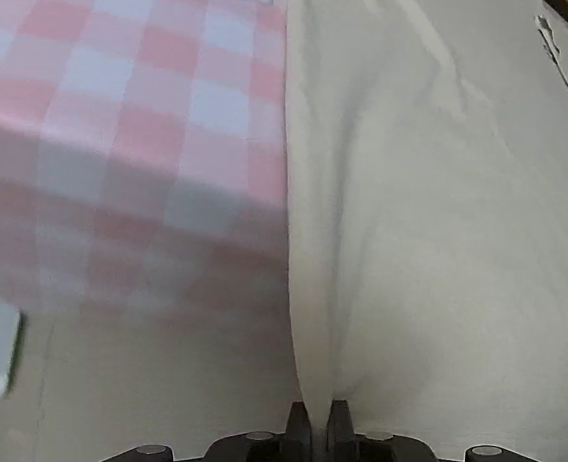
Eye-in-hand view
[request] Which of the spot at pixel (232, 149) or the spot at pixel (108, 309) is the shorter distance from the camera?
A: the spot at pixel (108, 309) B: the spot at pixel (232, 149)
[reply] B
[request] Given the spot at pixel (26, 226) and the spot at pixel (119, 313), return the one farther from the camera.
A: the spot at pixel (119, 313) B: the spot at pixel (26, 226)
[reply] A
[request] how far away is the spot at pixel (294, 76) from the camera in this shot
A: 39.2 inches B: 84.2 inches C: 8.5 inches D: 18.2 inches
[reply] C
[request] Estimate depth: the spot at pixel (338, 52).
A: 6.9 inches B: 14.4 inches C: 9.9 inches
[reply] C
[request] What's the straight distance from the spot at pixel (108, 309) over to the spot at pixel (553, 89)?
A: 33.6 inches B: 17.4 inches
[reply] B
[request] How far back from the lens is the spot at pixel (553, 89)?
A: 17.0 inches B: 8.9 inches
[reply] A
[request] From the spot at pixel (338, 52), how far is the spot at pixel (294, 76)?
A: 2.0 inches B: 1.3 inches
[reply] A
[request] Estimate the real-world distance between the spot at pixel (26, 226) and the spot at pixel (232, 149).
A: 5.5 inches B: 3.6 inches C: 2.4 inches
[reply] B
